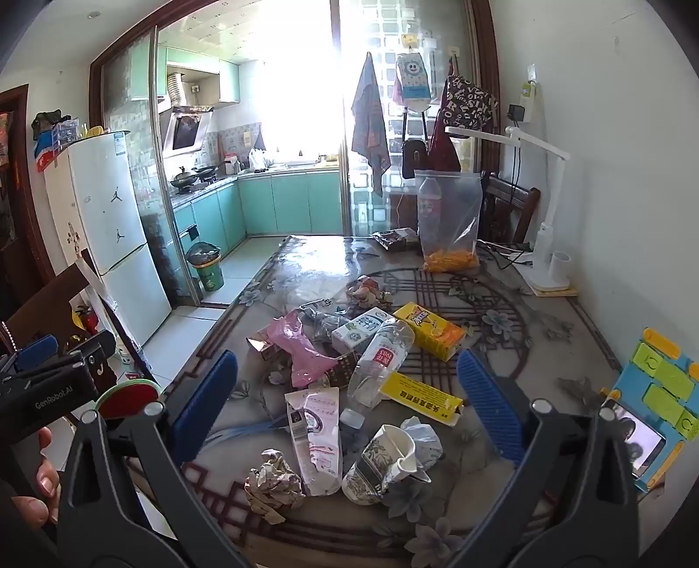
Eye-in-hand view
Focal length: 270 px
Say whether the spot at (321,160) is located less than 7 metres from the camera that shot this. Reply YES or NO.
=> YES.
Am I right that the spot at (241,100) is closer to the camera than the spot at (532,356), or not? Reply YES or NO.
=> NO.
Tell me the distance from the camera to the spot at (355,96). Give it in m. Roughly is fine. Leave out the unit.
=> 1.0
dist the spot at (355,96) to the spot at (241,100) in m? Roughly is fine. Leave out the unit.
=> 2.6
